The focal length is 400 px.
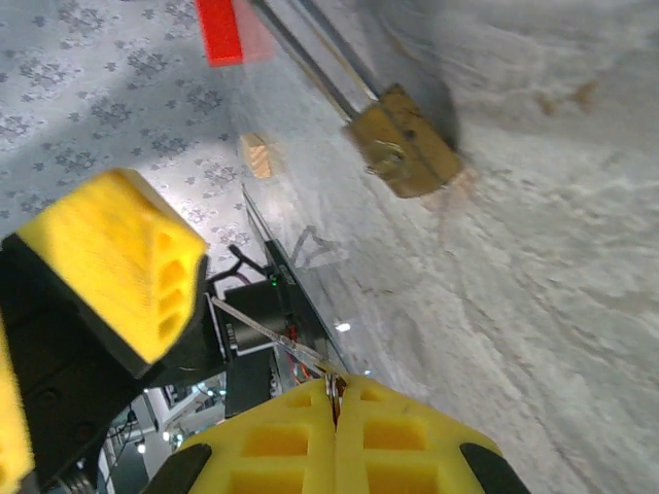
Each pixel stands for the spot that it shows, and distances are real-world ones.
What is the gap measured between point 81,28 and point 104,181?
0.572m

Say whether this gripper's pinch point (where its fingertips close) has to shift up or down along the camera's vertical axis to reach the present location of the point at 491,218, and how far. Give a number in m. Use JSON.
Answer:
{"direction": "up", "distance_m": 0.042}

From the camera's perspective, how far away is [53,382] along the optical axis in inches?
4.95

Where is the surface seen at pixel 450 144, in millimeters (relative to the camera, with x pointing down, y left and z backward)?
(-26, -31, -103)

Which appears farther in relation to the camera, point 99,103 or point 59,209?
point 99,103

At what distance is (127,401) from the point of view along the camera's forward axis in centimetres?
13.5

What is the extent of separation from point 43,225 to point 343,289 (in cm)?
15.1

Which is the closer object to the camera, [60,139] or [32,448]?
[32,448]

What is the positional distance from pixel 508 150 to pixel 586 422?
58 millimetres

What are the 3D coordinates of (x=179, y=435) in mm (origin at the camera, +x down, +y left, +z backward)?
(590, 473, -1249)

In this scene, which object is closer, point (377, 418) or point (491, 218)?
point (377, 418)

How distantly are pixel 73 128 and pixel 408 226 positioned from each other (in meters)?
0.592

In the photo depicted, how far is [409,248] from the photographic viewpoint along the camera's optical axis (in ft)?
0.456

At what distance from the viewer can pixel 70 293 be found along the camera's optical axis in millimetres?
126

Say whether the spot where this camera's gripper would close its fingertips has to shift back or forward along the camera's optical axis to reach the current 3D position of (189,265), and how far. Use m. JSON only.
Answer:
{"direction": "forward", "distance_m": 0.023}

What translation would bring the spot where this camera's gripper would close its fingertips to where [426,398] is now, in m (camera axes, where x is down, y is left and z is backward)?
(0.023, -0.036, -0.062)

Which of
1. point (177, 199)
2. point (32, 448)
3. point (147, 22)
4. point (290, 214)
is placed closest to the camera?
point (32, 448)

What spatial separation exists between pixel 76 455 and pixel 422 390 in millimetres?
119

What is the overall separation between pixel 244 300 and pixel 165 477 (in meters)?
0.328

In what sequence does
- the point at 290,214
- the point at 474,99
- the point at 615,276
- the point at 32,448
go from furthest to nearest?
the point at 290,214, the point at 32,448, the point at 474,99, the point at 615,276

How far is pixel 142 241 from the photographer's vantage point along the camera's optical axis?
98 mm

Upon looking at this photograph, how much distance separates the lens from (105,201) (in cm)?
9.6

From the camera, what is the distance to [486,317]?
0.347 ft

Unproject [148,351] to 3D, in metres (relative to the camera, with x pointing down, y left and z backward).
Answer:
(0.032, 0.056, -0.123)

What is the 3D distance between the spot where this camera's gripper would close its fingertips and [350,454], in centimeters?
3.3

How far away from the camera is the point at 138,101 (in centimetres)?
57.0

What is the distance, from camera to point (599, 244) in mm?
69
